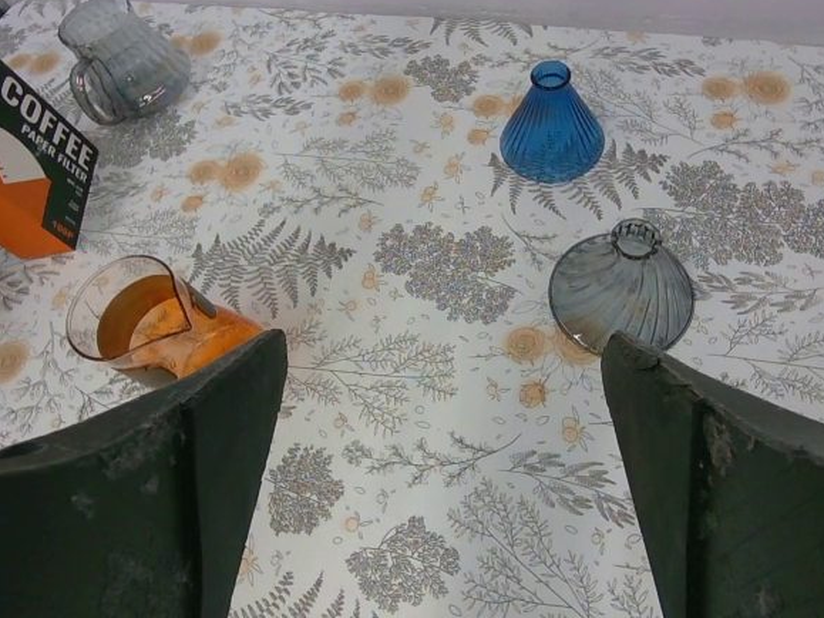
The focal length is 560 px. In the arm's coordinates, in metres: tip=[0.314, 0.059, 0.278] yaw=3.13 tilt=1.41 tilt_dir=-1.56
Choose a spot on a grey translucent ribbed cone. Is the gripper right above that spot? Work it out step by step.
Grey translucent ribbed cone: at (618, 279)
Where the gripper would land: (500, 497)
Offset right in the picture: about 0.090 m
Offset up in the picture: about 0.130 m
Picture right, in the arm's axes = (cos(yaw), sin(yaw)) = (cos(3.13), sin(3.13)) = (-1.000, 0.012)
Picture up, in the arm's axes = (-sin(yaw), cos(yaw)) = (-0.012, -1.000)
Move = offset right * picture right + offset up * picture up = 0.090 * (-1.000, 0.012) + 0.130 * (-0.012, -1.000) = (-0.092, -0.129) m
Goal = tip + move = (0.314, 0.059) + (-0.092, -0.129) = (0.222, -0.070) m
Length of the move = sqrt((-0.092)^2 + (-0.129)^2) = 0.158 m
Lined up (within 0.02 m)? 0.158 >= 0.02, so no
